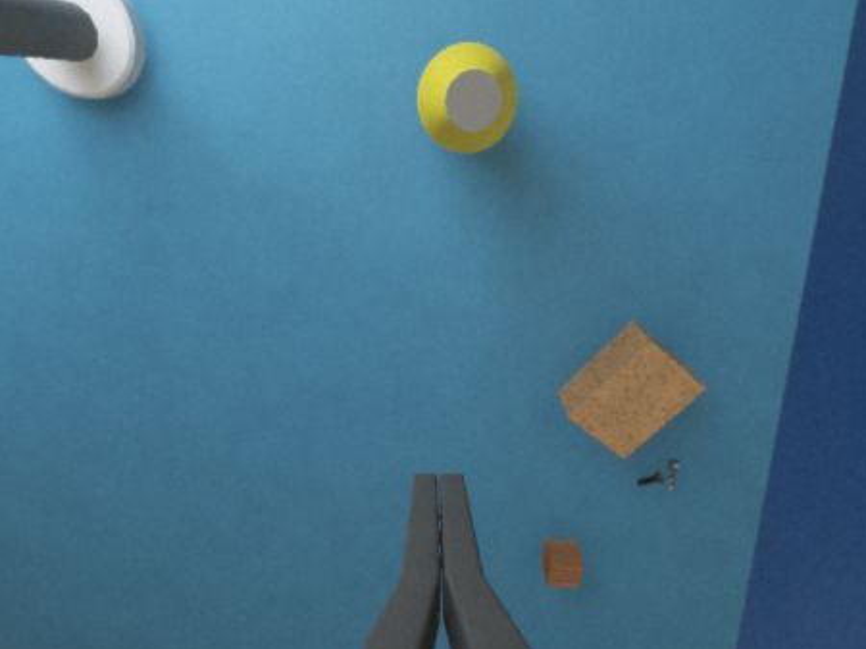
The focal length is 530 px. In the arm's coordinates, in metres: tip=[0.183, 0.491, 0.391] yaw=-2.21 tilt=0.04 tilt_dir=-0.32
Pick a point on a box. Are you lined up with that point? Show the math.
Box: pixel (628, 391)
Going straight down, the gripper lands at: (431, 203)
Error right in the picture ~ 0.183 m
Error up in the picture ~ -0.162 m
Picture right, in the arm's axes = (cos(yaw), sin(yaw)) = (cos(-2.21), sin(-2.21)) = (-0.597, -0.803)
Picture up, in the arm's axes = (-sin(yaw), cos(yaw)) = (0.803, -0.597)
Move = error right * picture right + error up * picture up = 0.183 * (-0.597, -0.803) + (-0.162) * (0.803, -0.597) = (-0.239, -0.050) m
New position = tip + move = (0.183, 0.491) + (-0.239, -0.050) = (-0.056, 0.441) m
Length of the move = sqrt((-0.239)**2 + (-0.050)**2) = 0.244 m
Lined up (within 0.02 m)? 0.244 >= 0.02, so no
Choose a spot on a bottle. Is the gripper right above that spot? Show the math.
Bottle: pixel (466, 97)
Going straight down, the gripper lands at: (431, 203)
Error right in the picture ~ 0.017 m
Error up in the picture ~ 0.085 m
Picture right, in the arm's axes = (cos(yaw), sin(yaw)) = (cos(-2.21), sin(-2.21)) = (-0.597, -0.803)
Picture up, in the arm's axes = (-sin(yaw), cos(yaw)) = (0.803, -0.597)
Move = error right * picture right + error up * picture up = 0.017 * (-0.597, -0.803) + 0.085 * (0.803, -0.597) = (0.058, -0.064) m
New position = tip + move = (0.183, 0.491) + (0.058, -0.064) = (0.241, 0.427) m
Length of the move = sqrt(0.058**2 + (-0.064)**2) = 0.086 m
Lined up (within 0.02 m)? 0.086 >= 0.02, so no
